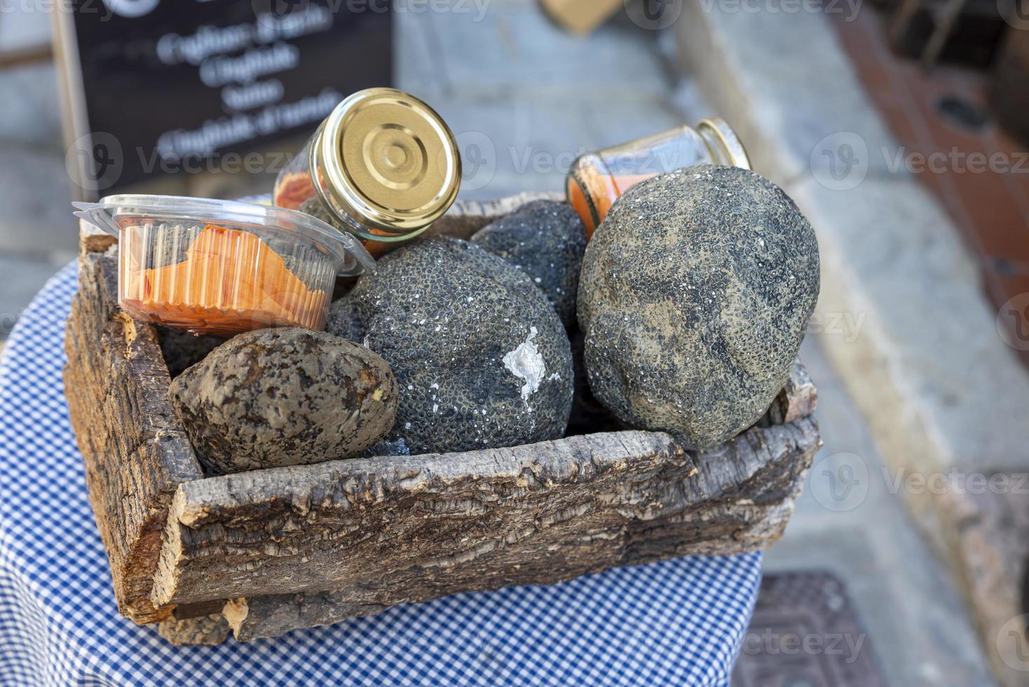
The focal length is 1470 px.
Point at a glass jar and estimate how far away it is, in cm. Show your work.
Position in the image: (376, 169)
Edges: (273, 195), (456, 148)
Apparent size = √((456 - 273)² + (195 - 148)²) = 189 px
Real size ≈ 9.6 cm
Depth = focal length · real size / apparent size = 1470 · 9.6 / 189 = 74.7 cm
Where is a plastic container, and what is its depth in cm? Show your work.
Position in the image: (223, 261)
Edges: (75, 214), (373, 268)
Apparent size = √((373 - 75)² + (268 - 214)²) = 303 px
Real size ≈ 14.4 cm
Depth = focal length · real size / apparent size = 1470 · 14.4 / 303 = 69.9 cm
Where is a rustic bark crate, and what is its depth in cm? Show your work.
Position in the image: (389, 498)
Edges: (90, 488), (791, 508)
Apparent size = √((791 - 90)² + (508 - 488)²) = 701 px
Real size ≈ 34.5 cm
Depth = focal length · real size / apparent size = 1470 · 34.5 / 701 = 72.3 cm
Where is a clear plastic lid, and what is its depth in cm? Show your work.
Position in the image: (228, 217)
Edges: (74, 202), (373, 258)
Apparent size = √((373 - 74)² + (258 - 202)²) = 304 px
Real size ≈ 14.3 cm
Depth = focal length · real size / apparent size = 1470 · 14.3 / 304 = 69.1 cm
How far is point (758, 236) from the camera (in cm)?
72.2
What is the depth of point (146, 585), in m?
0.71
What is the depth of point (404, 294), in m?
0.73
